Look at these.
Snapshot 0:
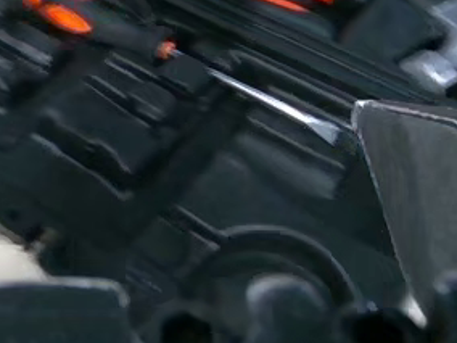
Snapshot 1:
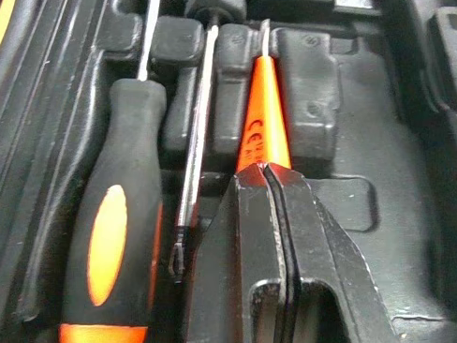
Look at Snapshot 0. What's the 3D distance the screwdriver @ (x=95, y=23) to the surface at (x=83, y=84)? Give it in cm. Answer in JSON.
{"result_cm": 3.4}
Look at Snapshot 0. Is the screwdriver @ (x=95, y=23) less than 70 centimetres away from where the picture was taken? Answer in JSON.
{"result": true}
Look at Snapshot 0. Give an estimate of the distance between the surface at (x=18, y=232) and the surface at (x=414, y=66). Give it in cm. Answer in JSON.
{"result_cm": 17.6}
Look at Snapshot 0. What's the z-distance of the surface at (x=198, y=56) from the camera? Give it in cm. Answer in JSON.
{"result_cm": 28.3}
